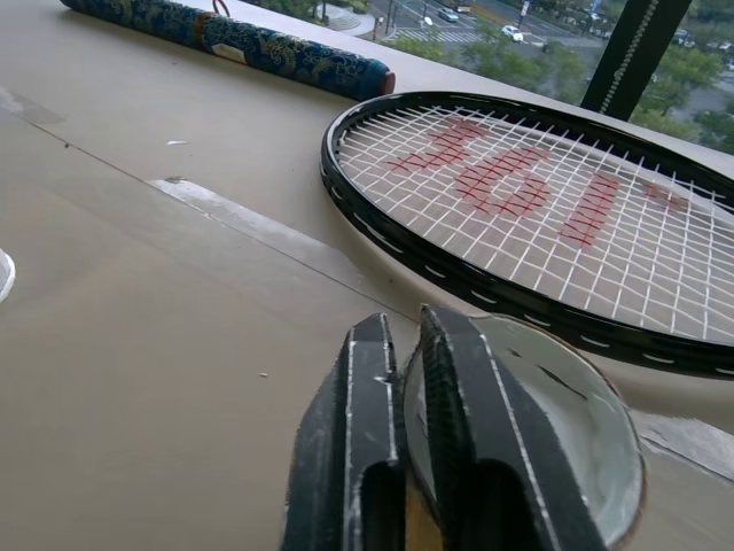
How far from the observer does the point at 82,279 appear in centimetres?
19.1

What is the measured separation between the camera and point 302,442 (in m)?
0.065

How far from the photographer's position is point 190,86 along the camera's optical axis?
36.6 cm

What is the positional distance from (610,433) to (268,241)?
0.551 feet

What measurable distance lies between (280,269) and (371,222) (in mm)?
54

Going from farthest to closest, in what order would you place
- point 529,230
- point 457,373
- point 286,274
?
1. point 529,230
2. point 286,274
3. point 457,373

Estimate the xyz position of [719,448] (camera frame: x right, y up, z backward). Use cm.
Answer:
(13.4, -6.5, -16.7)

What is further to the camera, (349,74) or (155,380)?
(349,74)

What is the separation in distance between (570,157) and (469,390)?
33.8 cm

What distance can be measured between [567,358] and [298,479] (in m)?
0.088

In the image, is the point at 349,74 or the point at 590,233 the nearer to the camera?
the point at 590,233

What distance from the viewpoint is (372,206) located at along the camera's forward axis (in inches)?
9.16

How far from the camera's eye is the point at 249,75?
0.401 meters

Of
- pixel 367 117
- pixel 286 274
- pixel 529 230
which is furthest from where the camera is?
pixel 367 117

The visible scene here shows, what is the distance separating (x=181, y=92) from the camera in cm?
35.4

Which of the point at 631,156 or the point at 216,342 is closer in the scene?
the point at 216,342

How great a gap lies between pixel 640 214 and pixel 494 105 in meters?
0.159

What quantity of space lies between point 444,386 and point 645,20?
3.143 feet

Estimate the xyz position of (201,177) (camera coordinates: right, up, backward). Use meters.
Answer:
(-0.093, 0.057, -0.264)

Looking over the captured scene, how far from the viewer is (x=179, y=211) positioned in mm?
236

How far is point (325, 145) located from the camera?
279mm

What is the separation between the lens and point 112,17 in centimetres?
44.9

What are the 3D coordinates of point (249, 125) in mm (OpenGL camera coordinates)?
(-80, 107, -325)
